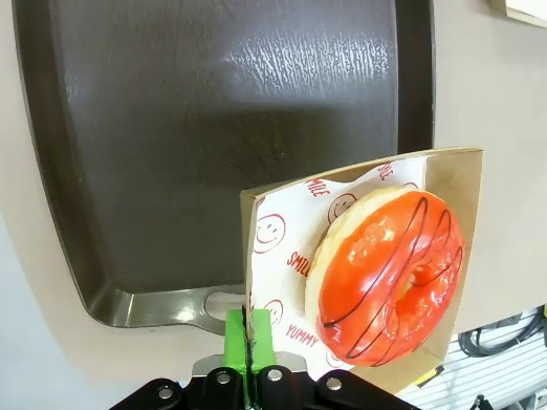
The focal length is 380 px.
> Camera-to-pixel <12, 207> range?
26.6 cm.
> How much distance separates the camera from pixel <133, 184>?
Maybe 27.2 cm.
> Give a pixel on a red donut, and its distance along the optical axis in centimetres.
<388, 276>, 15.4 cm
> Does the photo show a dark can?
no
